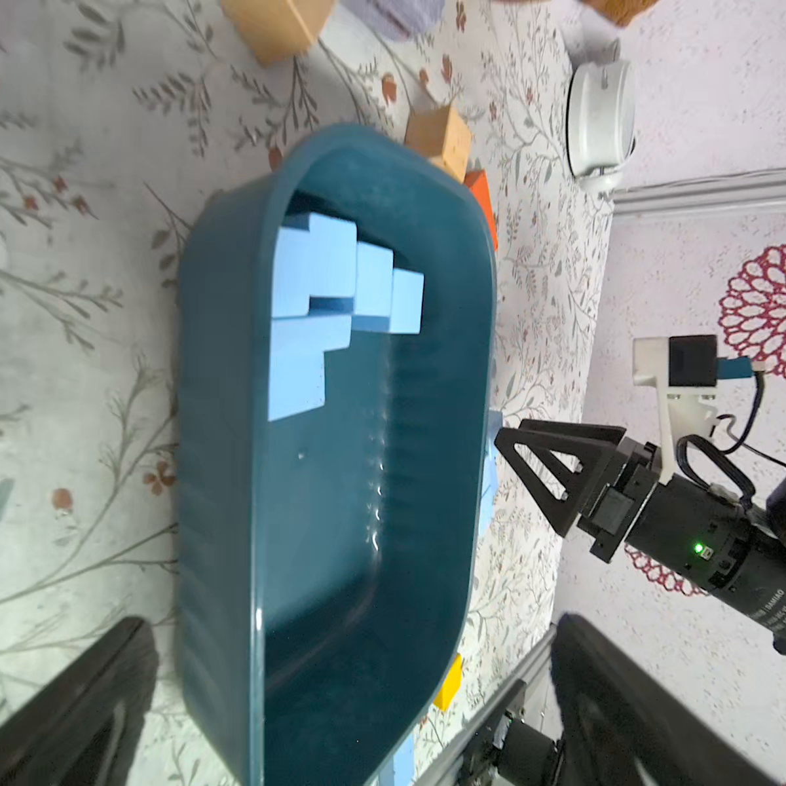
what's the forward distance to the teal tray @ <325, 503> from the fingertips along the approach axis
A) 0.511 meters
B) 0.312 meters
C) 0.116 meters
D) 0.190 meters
C) 0.116 meters
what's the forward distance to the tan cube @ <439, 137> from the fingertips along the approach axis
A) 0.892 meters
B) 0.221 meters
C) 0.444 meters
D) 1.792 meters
B) 0.221 meters
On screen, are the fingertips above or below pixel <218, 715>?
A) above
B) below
A) above
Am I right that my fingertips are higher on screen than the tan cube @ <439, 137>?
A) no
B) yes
A) no
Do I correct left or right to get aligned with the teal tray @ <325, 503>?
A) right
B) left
B) left
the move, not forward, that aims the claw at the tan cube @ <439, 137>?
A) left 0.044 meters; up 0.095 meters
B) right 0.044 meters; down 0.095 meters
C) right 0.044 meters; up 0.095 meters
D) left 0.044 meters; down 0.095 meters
C) right 0.044 meters; up 0.095 meters
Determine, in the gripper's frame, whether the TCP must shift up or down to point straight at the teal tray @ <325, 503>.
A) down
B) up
A) down
